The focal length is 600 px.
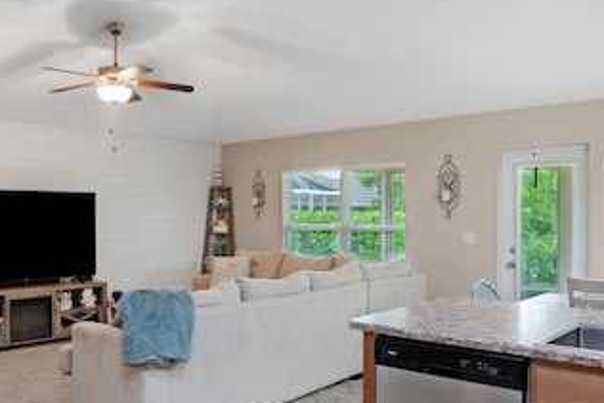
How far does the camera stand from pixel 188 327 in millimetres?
3499

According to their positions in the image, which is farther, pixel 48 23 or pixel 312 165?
pixel 312 165

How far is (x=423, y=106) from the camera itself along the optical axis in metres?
6.22

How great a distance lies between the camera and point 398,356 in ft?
8.10

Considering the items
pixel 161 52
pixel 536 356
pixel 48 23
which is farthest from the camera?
pixel 161 52

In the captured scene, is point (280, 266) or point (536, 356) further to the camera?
point (280, 266)

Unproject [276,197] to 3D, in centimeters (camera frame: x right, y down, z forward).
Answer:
(-36, -5, 804)

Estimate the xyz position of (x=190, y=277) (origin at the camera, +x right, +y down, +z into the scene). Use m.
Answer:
(-1.56, 1.06, 8.20)

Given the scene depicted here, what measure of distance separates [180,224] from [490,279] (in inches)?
161

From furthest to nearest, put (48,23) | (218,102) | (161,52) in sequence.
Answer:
1. (218,102)
2. (161,52)
3. (48,23)

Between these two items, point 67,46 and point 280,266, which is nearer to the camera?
point 67,46

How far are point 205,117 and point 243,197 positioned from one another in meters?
1.56

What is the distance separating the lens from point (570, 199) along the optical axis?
5728 mm

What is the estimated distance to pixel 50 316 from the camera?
20.6 ft

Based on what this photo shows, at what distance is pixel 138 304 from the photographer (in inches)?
134

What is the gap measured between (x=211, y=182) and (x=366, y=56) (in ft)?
13.3

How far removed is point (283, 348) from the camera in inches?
167

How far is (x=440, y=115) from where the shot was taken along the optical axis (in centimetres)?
642

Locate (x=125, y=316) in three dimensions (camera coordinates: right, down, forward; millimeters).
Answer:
(-1024, 661, 3396)

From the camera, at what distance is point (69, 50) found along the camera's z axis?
4807 millimetres

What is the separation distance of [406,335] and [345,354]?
2.55 m

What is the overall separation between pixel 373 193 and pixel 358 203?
24 centimetres

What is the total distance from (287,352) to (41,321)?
3.35 metres
